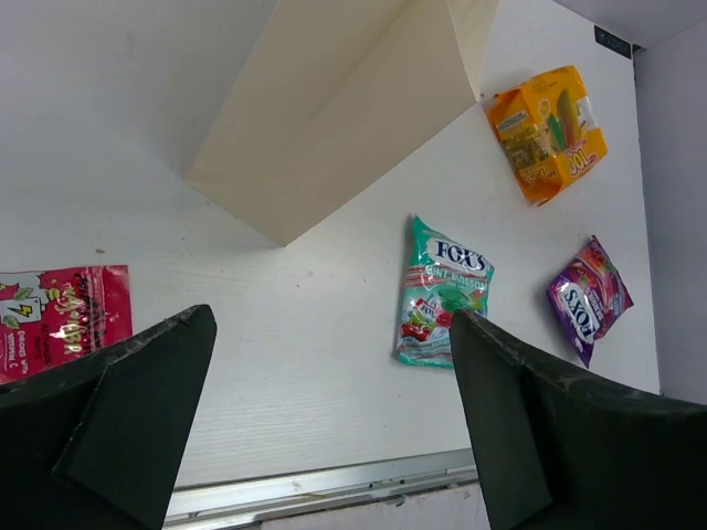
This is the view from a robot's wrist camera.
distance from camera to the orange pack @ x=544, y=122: 58.2 centimeters.
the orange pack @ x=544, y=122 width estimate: 14.2 centimeters.
